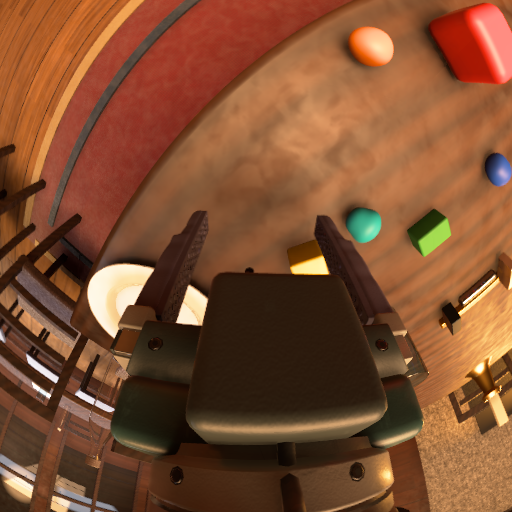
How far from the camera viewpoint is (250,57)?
0.636 metres

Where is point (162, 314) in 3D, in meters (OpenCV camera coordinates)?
(-0.036, 0.023, 0.080)

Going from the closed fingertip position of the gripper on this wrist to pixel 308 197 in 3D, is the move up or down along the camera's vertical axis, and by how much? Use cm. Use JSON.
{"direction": "up", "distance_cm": 3.0}

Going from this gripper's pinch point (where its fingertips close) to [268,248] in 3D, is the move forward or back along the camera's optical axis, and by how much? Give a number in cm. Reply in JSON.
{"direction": "forward", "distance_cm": 7.1}

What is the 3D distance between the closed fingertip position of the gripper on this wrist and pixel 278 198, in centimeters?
5.1

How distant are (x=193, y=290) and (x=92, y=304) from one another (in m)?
0.180

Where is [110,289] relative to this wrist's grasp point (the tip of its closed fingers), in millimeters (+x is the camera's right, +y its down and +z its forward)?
(-199, 70, 89)

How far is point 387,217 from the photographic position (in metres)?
0.214

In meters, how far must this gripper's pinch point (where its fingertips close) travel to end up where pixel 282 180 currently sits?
0.056

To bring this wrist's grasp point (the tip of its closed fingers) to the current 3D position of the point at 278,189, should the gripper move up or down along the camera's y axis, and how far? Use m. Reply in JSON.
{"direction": "up", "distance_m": 0.036}

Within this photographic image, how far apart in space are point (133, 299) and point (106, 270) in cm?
6.3

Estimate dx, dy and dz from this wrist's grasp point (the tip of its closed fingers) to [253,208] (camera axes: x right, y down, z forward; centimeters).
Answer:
(-0.7, -2.0, 4.5)

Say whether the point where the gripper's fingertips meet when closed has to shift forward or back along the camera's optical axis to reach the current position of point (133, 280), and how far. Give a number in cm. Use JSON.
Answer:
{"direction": "forward", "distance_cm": 7.8}

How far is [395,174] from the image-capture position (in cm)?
18.7

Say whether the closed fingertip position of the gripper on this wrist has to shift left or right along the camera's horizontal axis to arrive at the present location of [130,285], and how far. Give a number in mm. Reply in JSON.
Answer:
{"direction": "left", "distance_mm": 168}

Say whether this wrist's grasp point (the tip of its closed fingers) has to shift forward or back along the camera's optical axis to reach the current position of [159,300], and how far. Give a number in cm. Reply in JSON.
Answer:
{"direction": "back", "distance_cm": 8.2}

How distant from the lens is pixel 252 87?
0.149 m

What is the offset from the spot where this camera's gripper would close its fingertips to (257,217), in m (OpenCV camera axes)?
(-0.003, -0.012, 0.051)

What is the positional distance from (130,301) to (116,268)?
0.071 m

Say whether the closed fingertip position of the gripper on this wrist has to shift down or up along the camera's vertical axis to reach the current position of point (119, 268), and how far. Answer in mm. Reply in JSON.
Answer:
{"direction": "down", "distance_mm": 40}
